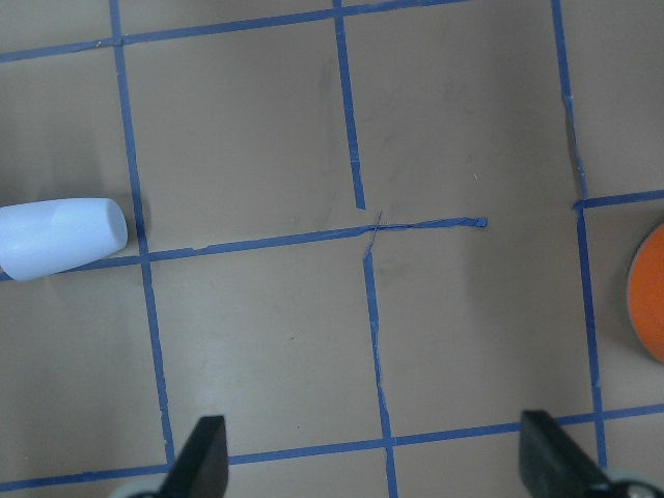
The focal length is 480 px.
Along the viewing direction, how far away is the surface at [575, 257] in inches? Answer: 20.9 inches.
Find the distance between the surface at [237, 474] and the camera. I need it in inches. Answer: 21.4 inches.
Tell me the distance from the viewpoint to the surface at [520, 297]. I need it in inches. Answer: 21.0 inches.
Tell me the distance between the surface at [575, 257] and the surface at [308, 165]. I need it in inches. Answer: 12.2 inches.
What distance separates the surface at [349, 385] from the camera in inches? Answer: 21.2 inches.
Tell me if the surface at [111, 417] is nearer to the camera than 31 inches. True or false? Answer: True.
